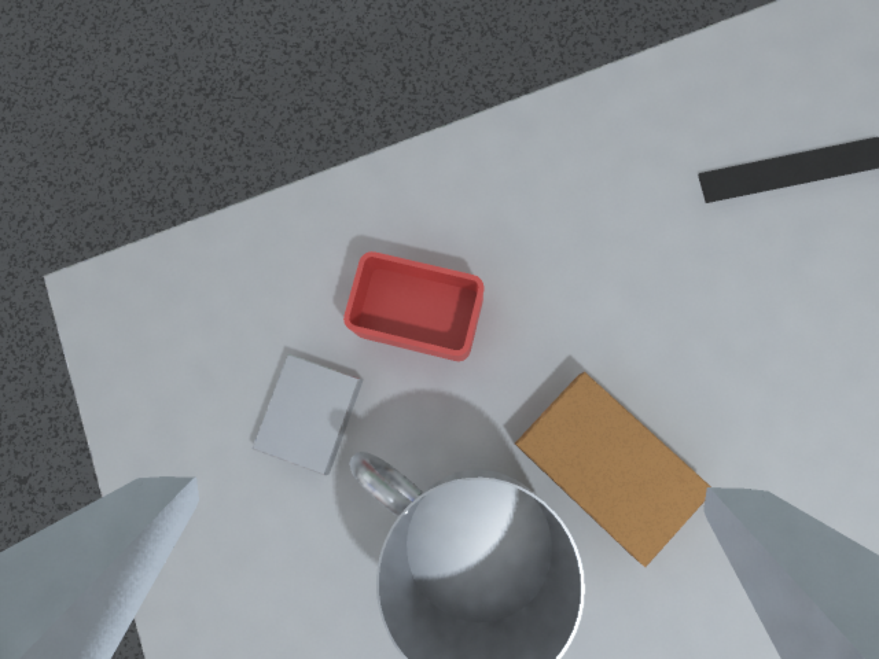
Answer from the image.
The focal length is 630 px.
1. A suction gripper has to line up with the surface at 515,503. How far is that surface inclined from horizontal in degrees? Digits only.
0
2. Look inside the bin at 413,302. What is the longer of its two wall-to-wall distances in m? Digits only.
0.07
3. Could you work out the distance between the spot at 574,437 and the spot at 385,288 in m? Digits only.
0.14
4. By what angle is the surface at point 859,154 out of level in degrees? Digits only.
0
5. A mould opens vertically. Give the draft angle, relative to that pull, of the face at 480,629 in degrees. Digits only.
3
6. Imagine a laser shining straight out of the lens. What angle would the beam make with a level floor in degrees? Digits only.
80
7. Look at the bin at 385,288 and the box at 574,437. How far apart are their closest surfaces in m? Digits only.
0.05
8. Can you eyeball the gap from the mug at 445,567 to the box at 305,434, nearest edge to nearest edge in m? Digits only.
0.03
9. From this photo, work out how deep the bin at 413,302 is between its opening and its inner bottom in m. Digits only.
0.03
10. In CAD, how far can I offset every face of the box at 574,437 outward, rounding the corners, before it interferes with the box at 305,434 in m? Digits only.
0.10
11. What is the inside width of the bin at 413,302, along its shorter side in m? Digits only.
0.04
